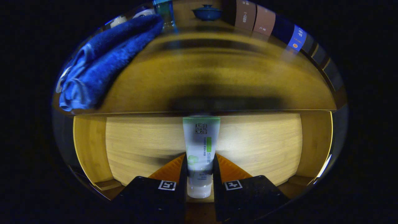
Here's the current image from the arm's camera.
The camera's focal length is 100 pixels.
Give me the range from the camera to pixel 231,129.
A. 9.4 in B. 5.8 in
B. 5.8 in
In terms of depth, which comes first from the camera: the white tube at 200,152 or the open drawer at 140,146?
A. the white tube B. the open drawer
A. the white tube
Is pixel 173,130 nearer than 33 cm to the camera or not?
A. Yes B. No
A. Yes
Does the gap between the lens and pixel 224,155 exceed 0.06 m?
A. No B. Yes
B. Yes
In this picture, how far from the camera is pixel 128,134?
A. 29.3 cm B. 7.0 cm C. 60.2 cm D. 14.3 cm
D. 14.3 cm
